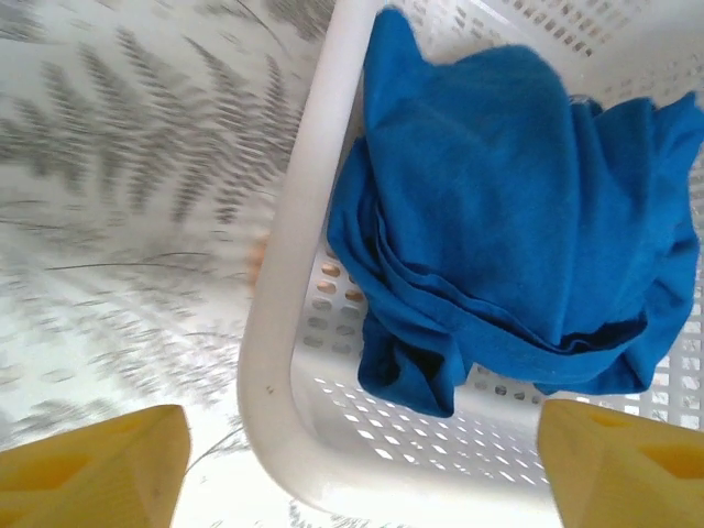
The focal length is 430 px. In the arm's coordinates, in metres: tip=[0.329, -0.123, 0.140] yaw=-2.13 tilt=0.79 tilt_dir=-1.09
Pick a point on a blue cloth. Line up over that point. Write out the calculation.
Blue cloth: pixel (512, 230)
Spot straight below the gripper: (243, 387)
Gap right in the image: about 0.090 m
Gap up in the image: about 0.065 m
Image right, in the arm's axes = (cos(yaw), sin(yaw)) = (cos(-2.13), sin(-2.13)) = (-0.531, -0.848)
Image up, in the arm's axes = (-sin(yaw), cos(yaw)) = (0.848, -0.531)
Move = gap right * image right + gap up * image up = 0.090 * (-0.531, -0.848) + 0.065 * (0.848, -0.531) = (0.007, -0.111) m
Goal = tip + move = (0.329, -0.123) + (0.007, -0.111) = (0.336, -0.234) m
Distance to move = sqrt(0.007^2 + (-0.111)^2) = 0.111 m
Lined up to begin with (within 0.02 m)? 0.111 >= 0.02, so no
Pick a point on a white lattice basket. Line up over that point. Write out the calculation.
White lattice basket: pixel (649, 57)
Spot straight below the gripper: (243, 387)
Gap right in the image: about 0.275 m
Gap up in the image: about 0.225 m
Image right, in the arm's axes = (cos(yaw), sin(yaw)) = (cos(-2.13), sin(-2.13)) = (-0.531, -0.848)
Image up, in the arm's axes = (-sin(yaw), cos(yaw)) = (0.848, -0.531)
Move = gap right * image right + gap up * image up = 0.275 * (-0.531, -0.848) + 0.225 * (0.848, -0.531) = (0.045, -0.353) m
Goal = tip + move = (0.329, -0.123) + (0.045, -0.353) = (0.374, -0.476) m
Distance to move = sqrt(0.045^2 + (-0.353)^2) = 0.356 m
Lined up to begin with (within 0.02 m)? 0.356 >= 0.02, so no
